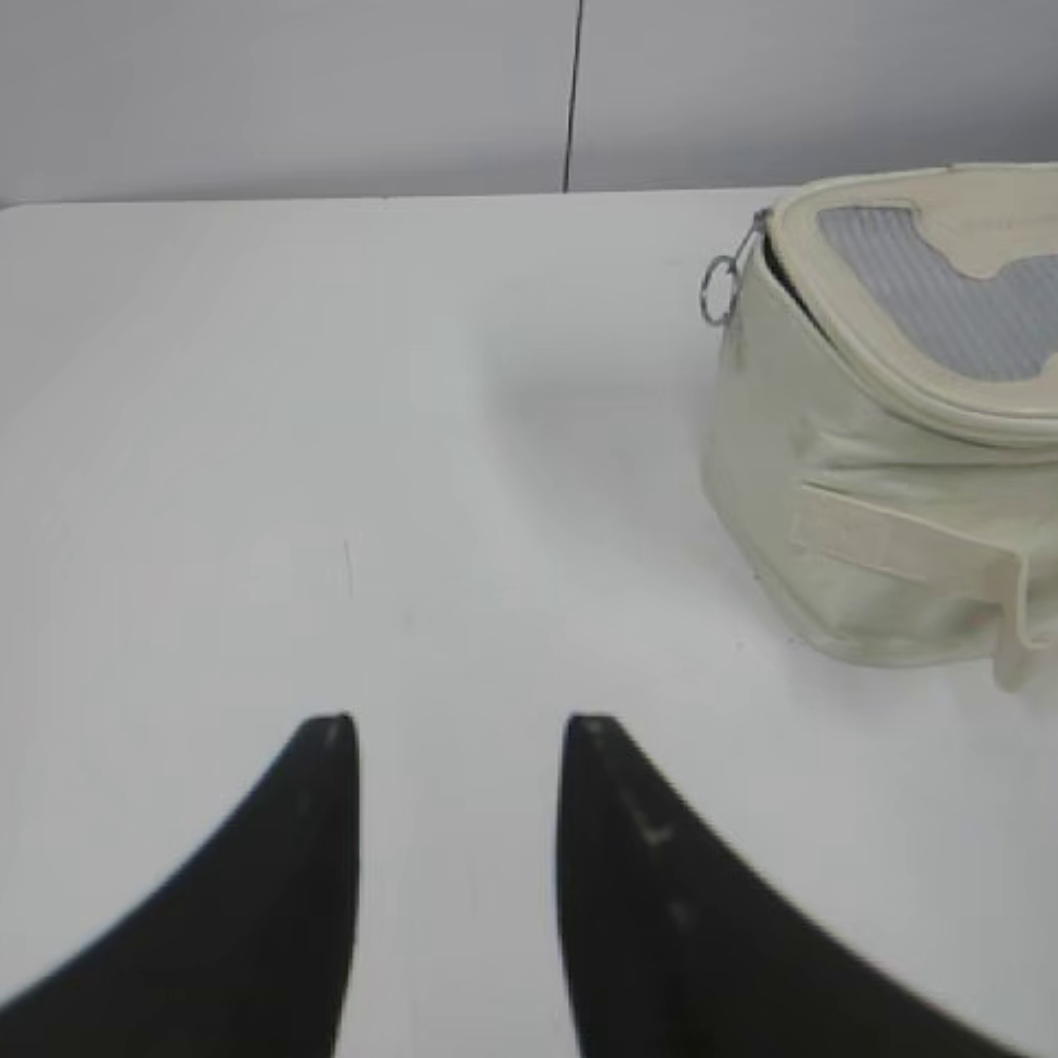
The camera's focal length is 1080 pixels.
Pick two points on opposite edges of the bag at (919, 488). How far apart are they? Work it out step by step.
True span: about 20.1 cm
Edges: (919, 173), (919, 662)
Span in the image = 662 - 173 = 489 px
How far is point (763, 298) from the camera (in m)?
0.42
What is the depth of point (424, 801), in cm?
40.3
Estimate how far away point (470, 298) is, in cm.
64.5
